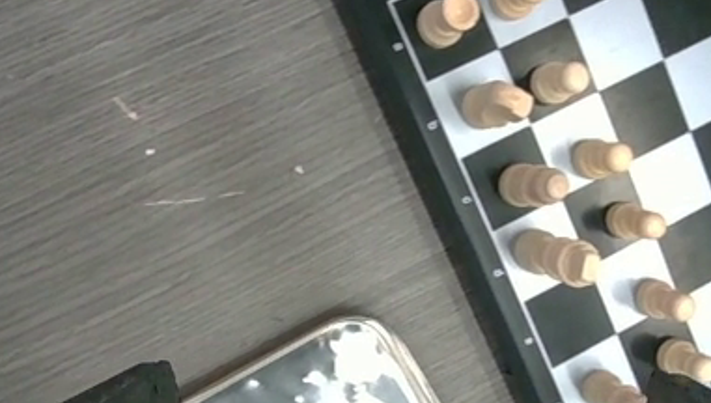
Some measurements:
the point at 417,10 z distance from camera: 310mm
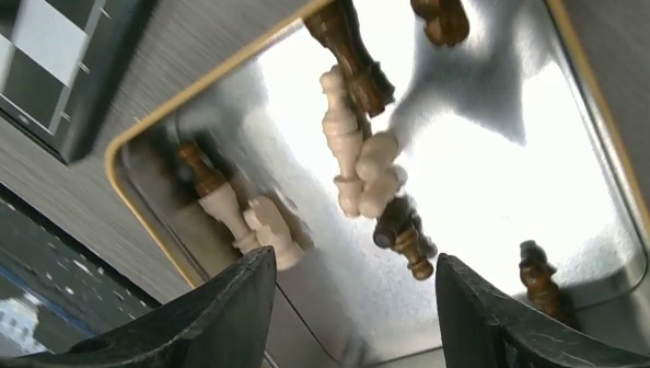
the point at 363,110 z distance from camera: 201mm
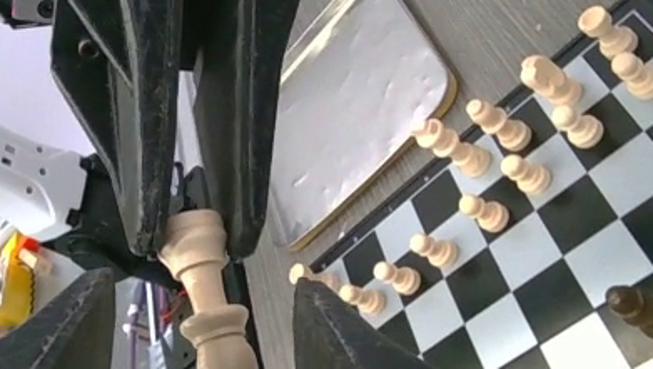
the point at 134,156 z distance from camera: 154mm
